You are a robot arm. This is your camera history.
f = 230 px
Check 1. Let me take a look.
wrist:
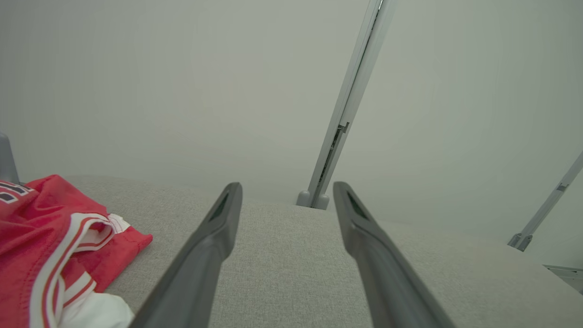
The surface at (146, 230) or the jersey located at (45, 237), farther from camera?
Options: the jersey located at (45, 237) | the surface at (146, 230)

the surface at (146, 230)

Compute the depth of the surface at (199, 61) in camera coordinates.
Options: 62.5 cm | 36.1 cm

62.5 cm

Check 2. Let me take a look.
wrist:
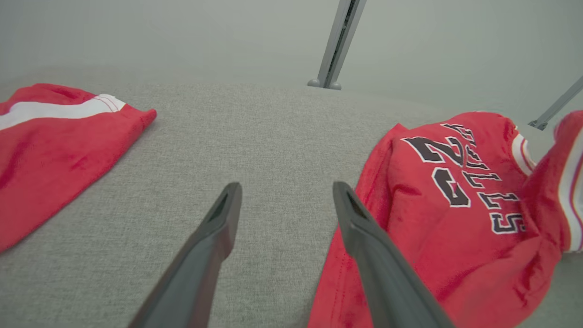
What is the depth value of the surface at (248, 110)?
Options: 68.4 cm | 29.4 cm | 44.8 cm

29.4 cm

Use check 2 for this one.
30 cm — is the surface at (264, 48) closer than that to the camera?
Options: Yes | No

No

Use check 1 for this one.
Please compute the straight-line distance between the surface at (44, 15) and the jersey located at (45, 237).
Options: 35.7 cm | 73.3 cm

73.3 cm

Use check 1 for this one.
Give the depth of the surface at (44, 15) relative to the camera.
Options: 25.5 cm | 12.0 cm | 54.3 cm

54.3 cm

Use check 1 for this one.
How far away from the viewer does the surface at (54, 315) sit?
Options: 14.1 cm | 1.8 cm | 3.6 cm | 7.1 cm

14.1 cm

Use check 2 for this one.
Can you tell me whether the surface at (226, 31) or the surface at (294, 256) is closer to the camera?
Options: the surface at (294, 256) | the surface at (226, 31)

the surface at (294, 256)

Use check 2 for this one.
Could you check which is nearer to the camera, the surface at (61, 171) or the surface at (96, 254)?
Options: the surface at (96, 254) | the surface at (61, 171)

the surface at (96, 254)

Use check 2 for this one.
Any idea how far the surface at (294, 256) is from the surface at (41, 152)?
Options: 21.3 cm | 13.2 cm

21.3 cm

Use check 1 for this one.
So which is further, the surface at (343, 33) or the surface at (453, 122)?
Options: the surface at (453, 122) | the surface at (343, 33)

the surface at (453, 122)

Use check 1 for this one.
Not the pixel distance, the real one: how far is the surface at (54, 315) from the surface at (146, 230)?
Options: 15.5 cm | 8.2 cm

15.5 cm

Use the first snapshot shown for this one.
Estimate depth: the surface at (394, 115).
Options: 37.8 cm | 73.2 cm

73.2 cm

